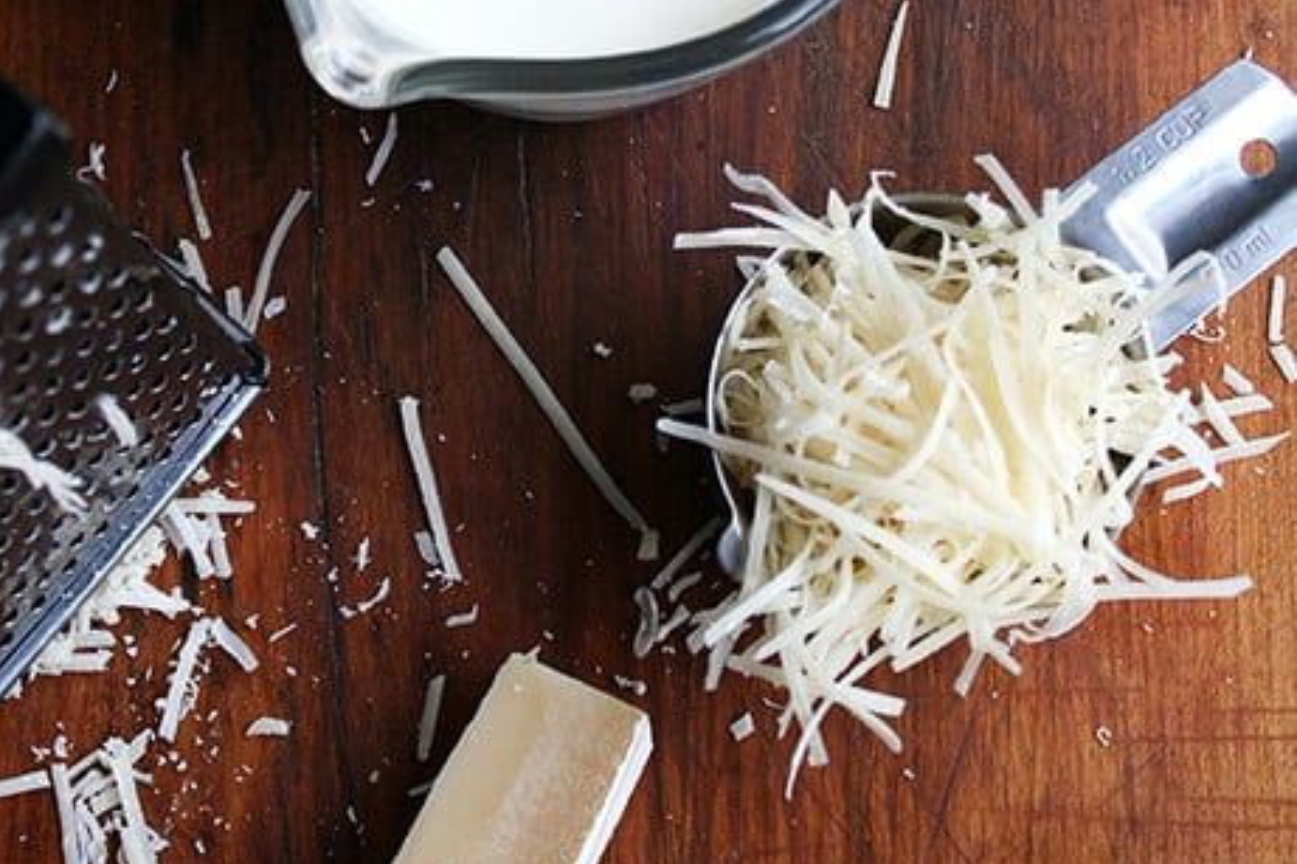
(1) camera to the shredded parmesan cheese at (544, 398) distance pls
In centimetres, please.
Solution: 63.4 centimetres
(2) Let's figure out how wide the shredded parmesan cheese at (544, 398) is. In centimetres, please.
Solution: 0.4 centimetres
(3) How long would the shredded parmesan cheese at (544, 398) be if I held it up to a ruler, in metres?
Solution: 0.066 metres
